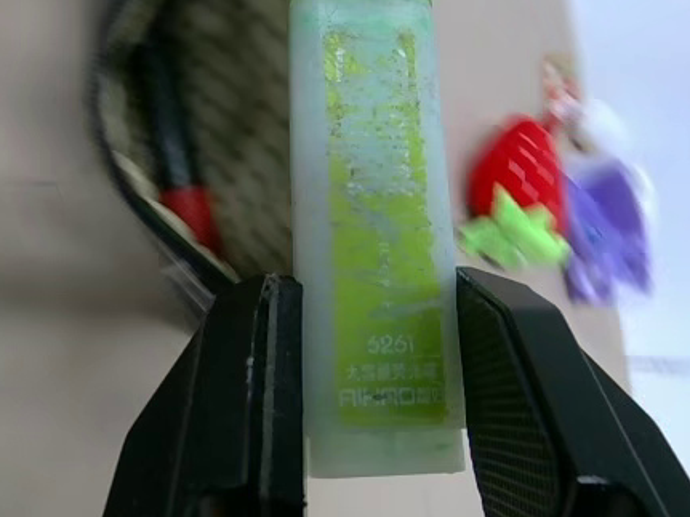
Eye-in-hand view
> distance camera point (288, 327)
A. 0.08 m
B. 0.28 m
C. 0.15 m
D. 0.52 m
A
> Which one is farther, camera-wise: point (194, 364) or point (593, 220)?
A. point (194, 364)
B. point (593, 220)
B
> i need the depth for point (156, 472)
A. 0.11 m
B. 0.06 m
B
